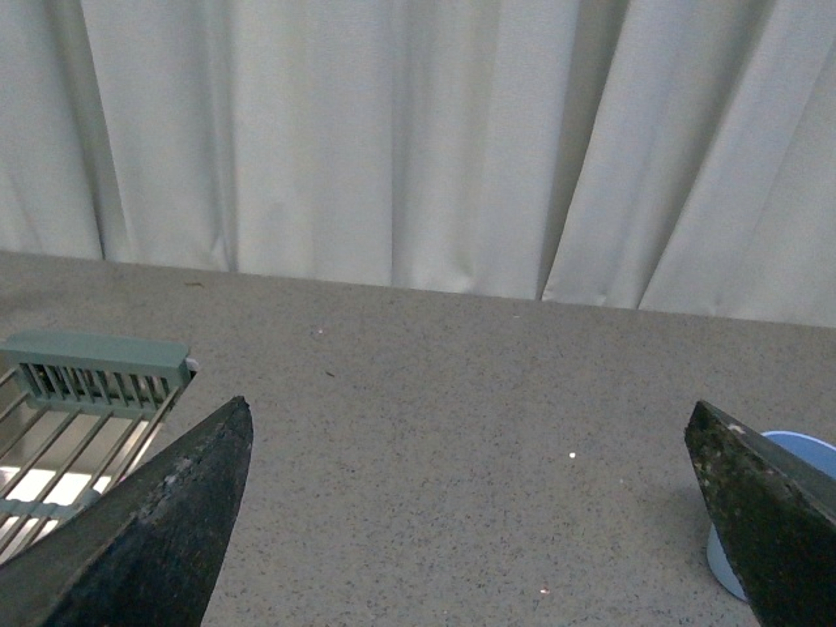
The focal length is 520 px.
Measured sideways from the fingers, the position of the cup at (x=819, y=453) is 25.7 centimeters right.
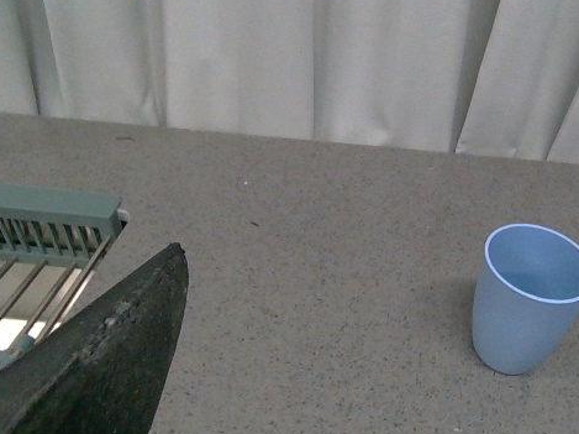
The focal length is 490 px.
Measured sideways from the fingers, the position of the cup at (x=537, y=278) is 14.9 centimeters right.
